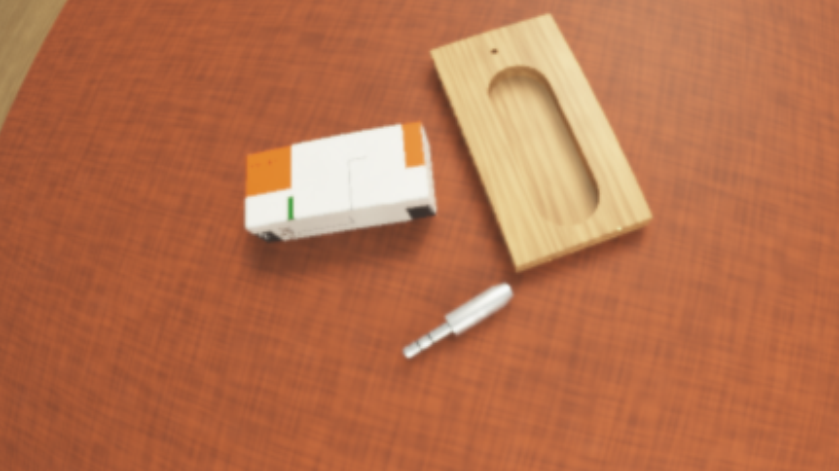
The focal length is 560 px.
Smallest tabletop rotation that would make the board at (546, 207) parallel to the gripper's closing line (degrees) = 70
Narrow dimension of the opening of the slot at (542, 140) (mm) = 39
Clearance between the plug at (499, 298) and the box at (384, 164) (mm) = 54
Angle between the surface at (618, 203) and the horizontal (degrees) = 0
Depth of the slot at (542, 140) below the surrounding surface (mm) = 13
